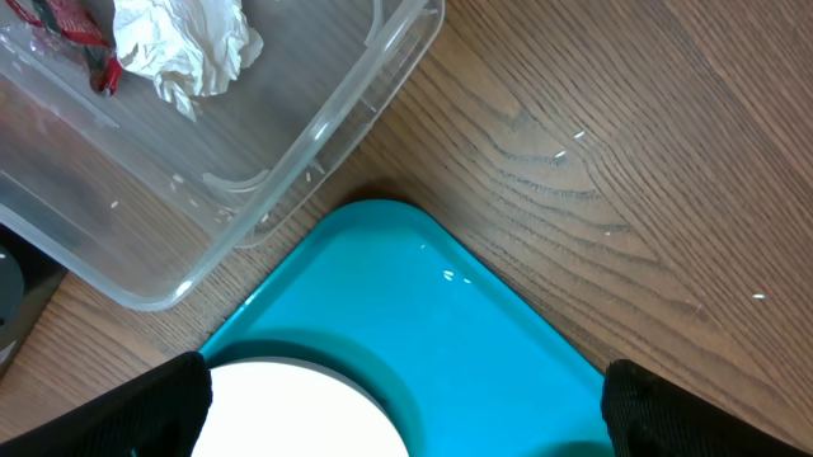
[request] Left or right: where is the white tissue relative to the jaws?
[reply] left
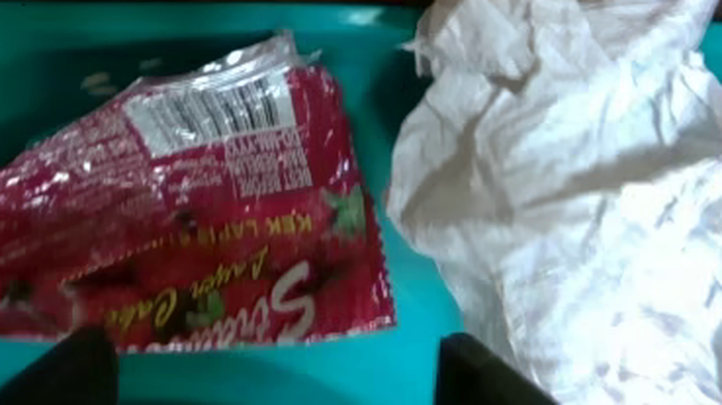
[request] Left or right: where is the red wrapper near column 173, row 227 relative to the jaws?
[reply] left
